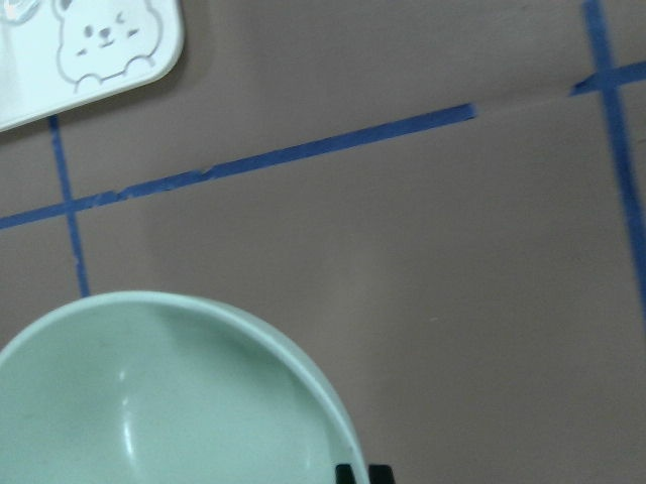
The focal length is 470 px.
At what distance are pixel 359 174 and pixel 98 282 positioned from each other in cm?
23.4

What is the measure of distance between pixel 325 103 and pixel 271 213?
0.08 meters

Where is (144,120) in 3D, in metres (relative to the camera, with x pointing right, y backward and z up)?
(-0.138, -0.359, 0.092)

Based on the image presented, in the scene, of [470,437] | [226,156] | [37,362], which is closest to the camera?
[37,362]

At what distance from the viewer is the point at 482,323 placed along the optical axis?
11.40 inches

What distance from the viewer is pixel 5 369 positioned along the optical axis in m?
0.18

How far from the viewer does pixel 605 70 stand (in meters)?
0.26

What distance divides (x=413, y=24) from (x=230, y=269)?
0.678ft

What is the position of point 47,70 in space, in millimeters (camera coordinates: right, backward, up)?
(-228, -383, 141)

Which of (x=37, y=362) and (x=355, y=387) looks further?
(x=355, y=387)

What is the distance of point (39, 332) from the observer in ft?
0.59

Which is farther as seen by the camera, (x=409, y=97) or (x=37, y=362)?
(x=409, y=97)

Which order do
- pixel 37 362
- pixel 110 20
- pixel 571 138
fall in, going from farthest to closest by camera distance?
pixel 110 20 > pixel 571 138 > pixel 37 362

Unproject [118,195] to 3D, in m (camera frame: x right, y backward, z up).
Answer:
(-0.163, -0.371, 0.036)

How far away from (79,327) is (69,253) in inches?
9.40

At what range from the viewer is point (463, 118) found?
0.29m

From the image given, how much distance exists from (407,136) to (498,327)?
132mm

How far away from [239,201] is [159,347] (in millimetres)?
165

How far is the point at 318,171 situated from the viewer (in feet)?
1.04

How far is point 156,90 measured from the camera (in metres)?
0.35

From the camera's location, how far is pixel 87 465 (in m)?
0.19

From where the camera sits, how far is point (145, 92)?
357mm

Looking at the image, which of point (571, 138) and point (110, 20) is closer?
point (571, 138)
